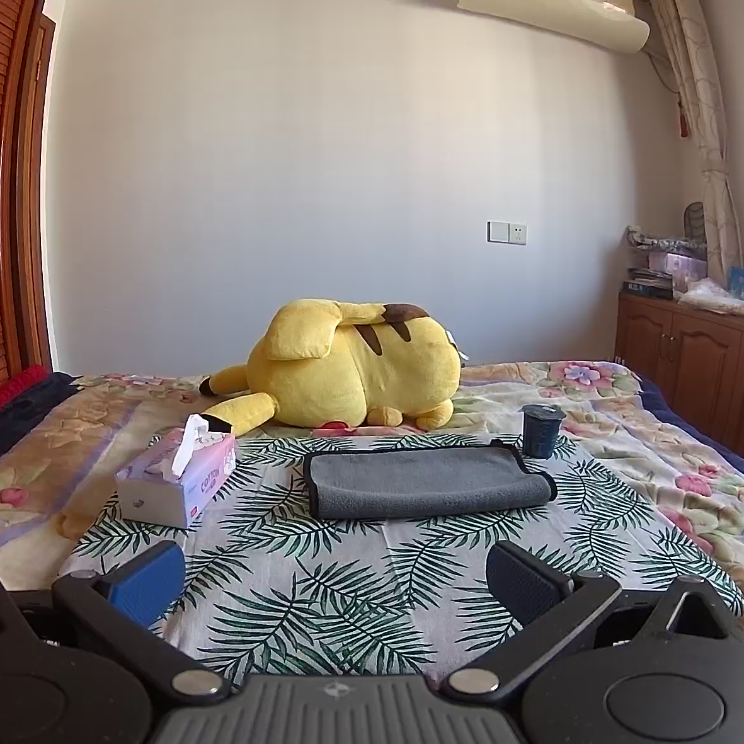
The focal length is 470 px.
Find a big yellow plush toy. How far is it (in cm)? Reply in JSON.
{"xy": [378, 365], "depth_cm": 78.5}
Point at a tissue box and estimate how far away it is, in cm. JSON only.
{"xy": [147, 496], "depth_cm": 45.2}
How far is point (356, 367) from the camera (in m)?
0.780
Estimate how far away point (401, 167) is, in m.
1.524
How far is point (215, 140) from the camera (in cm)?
144.7
